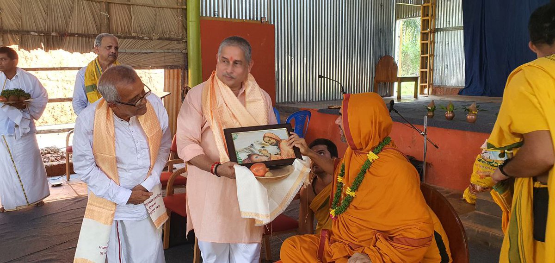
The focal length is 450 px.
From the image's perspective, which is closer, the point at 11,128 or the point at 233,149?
the point at 233,149

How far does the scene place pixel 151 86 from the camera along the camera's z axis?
7.91m

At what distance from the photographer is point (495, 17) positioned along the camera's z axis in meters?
11.1

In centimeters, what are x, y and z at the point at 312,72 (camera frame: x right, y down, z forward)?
(81, -135, 1037)

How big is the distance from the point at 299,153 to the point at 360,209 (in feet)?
1.46

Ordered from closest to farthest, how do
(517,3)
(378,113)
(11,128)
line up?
(378,113), (11,128), (517,3)

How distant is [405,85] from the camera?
56.9 ft

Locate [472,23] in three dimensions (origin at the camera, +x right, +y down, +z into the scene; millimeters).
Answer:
(5045, -2783, 11664)

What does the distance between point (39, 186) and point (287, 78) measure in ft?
18.8

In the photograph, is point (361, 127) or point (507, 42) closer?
point (361, 127)

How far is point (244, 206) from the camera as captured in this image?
2.29 m

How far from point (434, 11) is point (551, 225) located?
479 inches

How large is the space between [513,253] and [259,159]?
50.8 inches

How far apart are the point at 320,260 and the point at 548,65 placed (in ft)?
4.52

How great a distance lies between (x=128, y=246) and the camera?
2484 mm

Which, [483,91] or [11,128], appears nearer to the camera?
[11,128]

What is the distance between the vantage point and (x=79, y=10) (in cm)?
650

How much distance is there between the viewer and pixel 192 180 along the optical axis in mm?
2559

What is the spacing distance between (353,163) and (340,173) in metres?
0.13

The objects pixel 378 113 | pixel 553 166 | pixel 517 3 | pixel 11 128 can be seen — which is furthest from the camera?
pixel 517 3

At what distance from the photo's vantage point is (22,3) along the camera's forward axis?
6.02 meters

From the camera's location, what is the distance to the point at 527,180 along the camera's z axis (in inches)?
79.7

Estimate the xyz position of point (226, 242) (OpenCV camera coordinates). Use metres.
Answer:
(-0.28, 0.63, 2.53)
